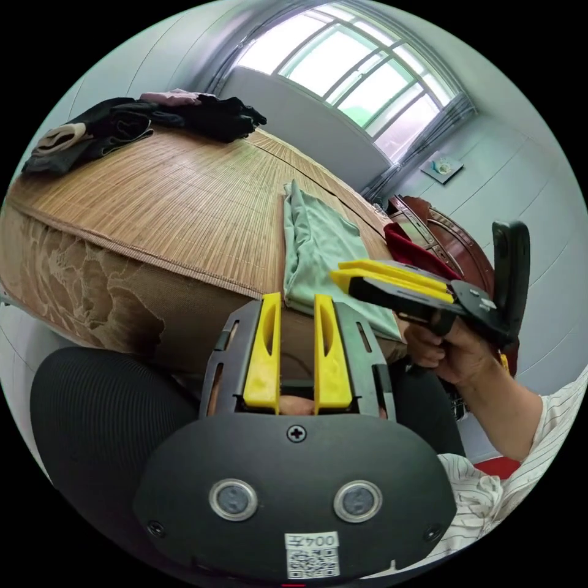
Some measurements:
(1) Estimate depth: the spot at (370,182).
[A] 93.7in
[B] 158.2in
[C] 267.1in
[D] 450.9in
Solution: A
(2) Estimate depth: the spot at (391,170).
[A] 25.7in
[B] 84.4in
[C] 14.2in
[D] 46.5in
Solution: B
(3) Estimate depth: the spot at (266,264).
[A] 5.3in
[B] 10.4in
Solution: B
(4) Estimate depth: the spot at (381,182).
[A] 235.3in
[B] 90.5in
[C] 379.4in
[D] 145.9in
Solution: B
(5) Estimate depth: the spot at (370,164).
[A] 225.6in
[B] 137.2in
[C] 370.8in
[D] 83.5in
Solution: D
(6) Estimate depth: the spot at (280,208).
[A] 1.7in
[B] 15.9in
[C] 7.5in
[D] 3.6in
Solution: B
